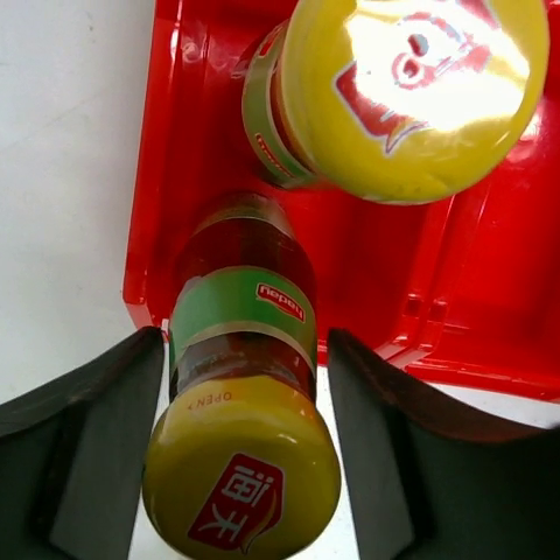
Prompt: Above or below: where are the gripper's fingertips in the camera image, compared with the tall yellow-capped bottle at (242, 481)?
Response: above

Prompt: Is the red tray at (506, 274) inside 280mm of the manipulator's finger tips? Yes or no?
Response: yes

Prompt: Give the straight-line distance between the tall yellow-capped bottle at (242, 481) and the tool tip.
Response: 81mm

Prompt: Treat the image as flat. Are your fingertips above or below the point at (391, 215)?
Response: below

